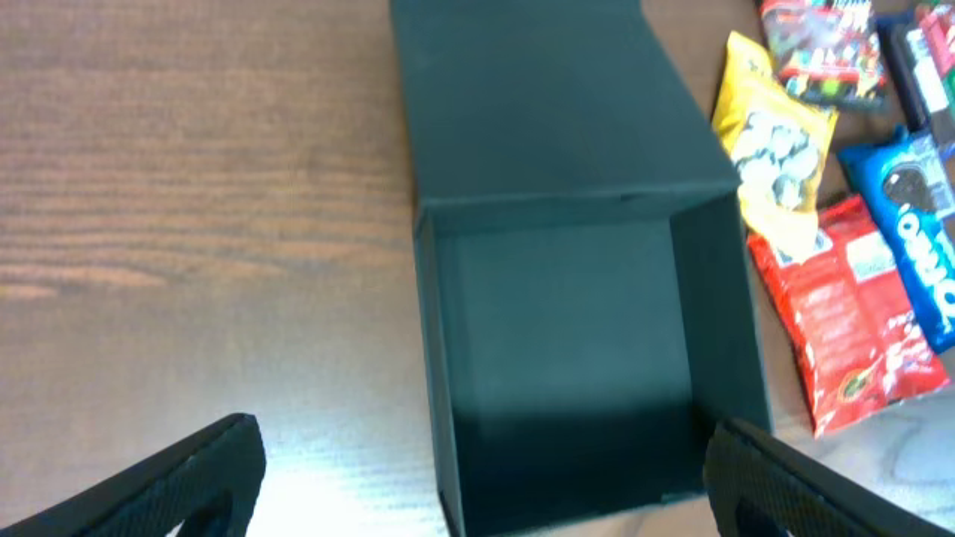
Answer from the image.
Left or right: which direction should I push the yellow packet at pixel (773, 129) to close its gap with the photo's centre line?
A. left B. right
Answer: A.
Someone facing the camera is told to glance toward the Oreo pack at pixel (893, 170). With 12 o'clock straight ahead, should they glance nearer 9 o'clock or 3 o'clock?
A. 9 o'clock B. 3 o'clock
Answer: A.
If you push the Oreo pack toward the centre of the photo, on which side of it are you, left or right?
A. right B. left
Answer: A.
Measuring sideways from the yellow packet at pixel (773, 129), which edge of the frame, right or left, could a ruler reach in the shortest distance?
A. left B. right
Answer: B.
